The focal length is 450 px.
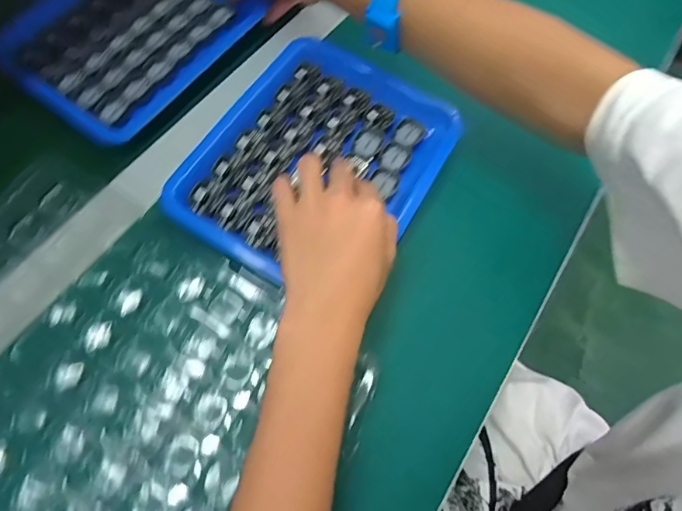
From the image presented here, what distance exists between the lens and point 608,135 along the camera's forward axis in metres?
0.266

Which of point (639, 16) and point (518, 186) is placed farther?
point (639, 16)

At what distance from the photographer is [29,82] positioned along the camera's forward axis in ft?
1.181

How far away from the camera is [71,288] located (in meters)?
0.320

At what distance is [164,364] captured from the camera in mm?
307

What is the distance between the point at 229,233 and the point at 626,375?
105.1 cm

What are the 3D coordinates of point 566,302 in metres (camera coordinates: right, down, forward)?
(0.535, 0.107, 1.115)

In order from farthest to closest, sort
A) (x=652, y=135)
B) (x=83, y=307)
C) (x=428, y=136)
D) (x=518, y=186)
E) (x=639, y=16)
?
(x=639, y=16) > (x=518, y=186) > (x=428, y=136) > (x=83, y=307) > (x=652, y=135)

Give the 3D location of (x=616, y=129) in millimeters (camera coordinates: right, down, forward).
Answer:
(156, -73, 261)

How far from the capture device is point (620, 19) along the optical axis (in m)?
0.623

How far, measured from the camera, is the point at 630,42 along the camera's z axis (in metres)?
0.643

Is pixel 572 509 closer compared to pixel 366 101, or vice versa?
pixel 572 509

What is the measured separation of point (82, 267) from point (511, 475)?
1.283 feet

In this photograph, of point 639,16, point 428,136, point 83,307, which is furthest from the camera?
point 639,16

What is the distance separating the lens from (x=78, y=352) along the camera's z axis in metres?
0.304

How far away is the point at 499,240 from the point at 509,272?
0.108 feet

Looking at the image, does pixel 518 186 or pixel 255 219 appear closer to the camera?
pixel 255 219

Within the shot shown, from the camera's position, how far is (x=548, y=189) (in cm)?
43.0

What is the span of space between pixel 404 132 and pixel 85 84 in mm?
292

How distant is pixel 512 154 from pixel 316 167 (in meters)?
0.210

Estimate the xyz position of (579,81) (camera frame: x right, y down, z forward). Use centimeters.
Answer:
(14.8, -10.9, 28.2)

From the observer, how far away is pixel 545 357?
109.3 centimetres

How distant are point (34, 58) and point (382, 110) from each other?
0.329 m
